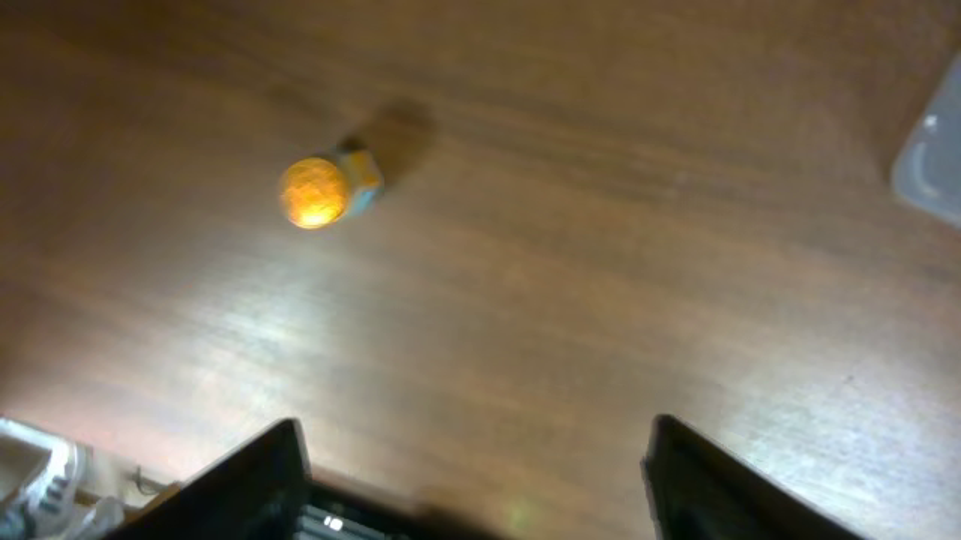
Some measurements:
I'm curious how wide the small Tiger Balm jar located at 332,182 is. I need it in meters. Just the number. 0.038
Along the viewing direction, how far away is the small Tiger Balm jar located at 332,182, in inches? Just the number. 11.0
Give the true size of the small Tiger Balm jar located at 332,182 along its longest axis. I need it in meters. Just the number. 0.064
